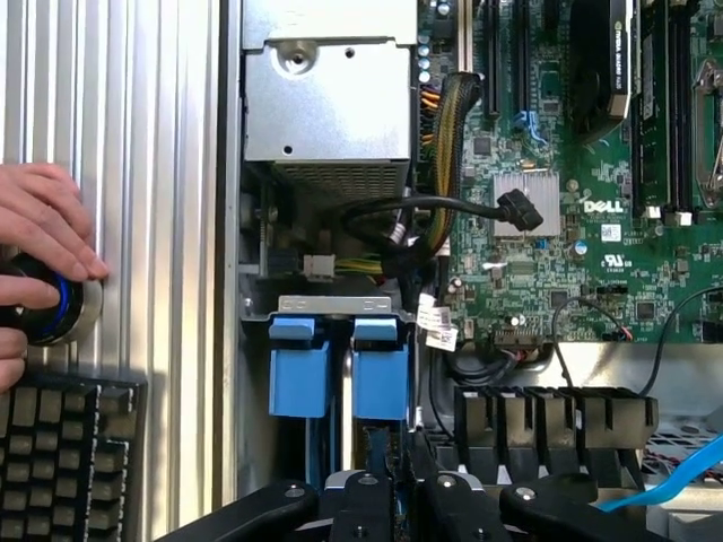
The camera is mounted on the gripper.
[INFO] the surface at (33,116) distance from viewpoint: 35 centimetres
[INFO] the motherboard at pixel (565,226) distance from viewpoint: 30 centimetres
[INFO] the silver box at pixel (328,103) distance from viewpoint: 17 centimetres
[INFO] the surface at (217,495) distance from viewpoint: 16 centimetres
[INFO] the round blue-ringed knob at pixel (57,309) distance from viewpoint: 31 centimetres
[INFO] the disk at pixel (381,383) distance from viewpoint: 17 centimetres
